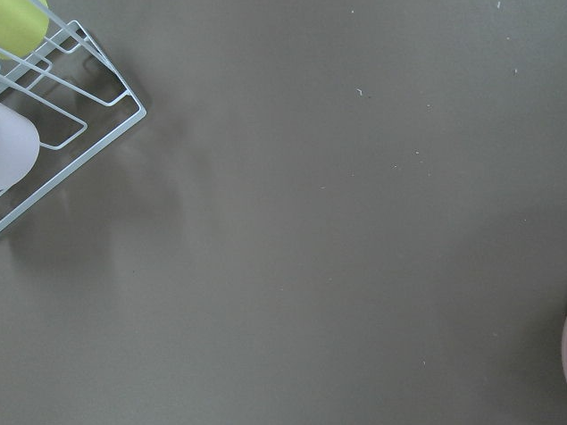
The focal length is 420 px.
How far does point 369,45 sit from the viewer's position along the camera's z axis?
1.401 ft

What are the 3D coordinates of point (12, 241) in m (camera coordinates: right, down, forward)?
(-0.289, 0.031, 0.443)

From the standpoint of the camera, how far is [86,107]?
44.7cm

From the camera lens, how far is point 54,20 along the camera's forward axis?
13.81 inches

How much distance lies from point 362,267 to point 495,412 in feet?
0.591

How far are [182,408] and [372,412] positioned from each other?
18.6cm

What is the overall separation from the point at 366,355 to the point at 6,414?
1.229 ft

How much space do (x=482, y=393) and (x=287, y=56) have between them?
15.01 inches

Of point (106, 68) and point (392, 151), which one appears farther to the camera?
point (106, 68)

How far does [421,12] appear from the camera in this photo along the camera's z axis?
42.5 centimetres

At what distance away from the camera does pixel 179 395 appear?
41.2cm

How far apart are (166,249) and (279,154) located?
0.497ft

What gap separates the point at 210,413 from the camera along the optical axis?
407 millimetres

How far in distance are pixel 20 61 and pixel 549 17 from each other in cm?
48.8

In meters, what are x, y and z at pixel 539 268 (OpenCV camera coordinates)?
(0.243, 0.053, 0.392)

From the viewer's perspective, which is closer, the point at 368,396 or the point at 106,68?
the point at 368,396

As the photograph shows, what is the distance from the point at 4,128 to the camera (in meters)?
0.331

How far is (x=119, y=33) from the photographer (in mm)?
453

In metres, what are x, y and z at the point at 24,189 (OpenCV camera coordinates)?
(-0.279, -0.025, 0.446)

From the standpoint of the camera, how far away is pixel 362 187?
1.359 feet
